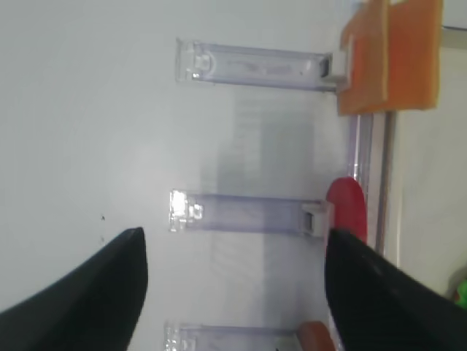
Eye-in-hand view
To aim the TCP right at the cheese at (390, 55), is that up or down in the image? Answer: up
Which direction, left or right, aligns the end effector with the cheese at (390, 55)? Answer: right
Tell me the along-axis distance from the gripper's tips to the cheese at (390, 55). Answer in cm. Digits only. Answer: 15.9
